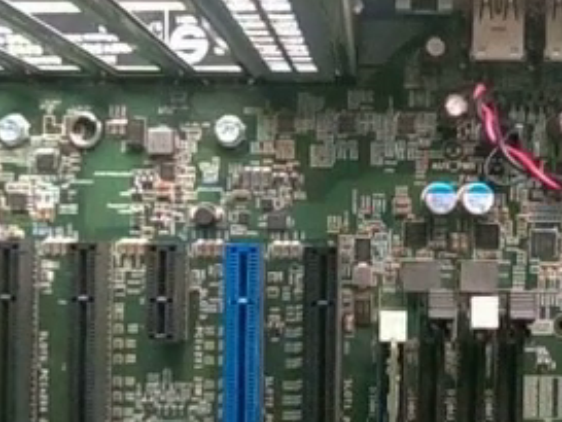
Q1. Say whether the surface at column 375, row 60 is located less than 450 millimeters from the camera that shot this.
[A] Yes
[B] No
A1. A

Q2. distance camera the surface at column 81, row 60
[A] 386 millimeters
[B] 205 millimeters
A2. B

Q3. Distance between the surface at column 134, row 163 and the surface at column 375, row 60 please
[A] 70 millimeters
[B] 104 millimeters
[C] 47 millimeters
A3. A

